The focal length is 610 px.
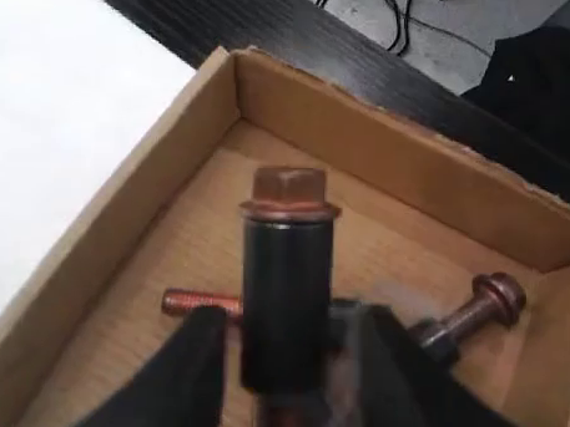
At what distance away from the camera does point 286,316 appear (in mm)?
108

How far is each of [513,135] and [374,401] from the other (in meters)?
0.189

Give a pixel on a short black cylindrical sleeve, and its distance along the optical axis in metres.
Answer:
[287,299], 0.107 metres

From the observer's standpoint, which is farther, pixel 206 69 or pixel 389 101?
pixel 389 101

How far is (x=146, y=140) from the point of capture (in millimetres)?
211

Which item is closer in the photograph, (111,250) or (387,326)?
(387,326)

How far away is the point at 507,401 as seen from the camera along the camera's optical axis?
21.5 cm

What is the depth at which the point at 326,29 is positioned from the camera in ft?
0.924

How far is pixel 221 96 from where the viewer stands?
0.234 m

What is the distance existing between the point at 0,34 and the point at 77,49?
0.034 meters

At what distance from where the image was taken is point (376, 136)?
222mm

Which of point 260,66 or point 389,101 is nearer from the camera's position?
point 260,66

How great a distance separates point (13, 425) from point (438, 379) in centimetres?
16.3

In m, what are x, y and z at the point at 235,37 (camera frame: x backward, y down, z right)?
(-0.276, -0.080, -0.023)

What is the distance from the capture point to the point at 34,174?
0.241 m

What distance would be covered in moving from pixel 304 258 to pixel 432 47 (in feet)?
3.946

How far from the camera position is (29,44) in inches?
10.39

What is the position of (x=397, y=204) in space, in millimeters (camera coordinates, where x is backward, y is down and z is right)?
(-243, -4, 45)
